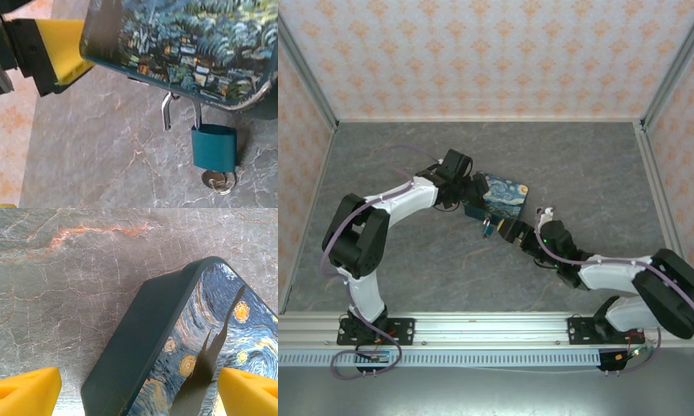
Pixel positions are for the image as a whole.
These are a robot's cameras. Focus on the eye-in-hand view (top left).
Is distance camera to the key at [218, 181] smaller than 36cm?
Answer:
yep
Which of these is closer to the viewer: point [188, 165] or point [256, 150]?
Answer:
point [256, 150]
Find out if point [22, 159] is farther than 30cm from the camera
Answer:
yep
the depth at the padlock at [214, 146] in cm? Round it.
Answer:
about 17cm
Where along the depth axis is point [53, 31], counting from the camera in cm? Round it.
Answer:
about 26cm
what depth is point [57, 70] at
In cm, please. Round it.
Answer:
about 25cm
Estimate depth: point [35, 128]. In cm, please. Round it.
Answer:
about 64cm
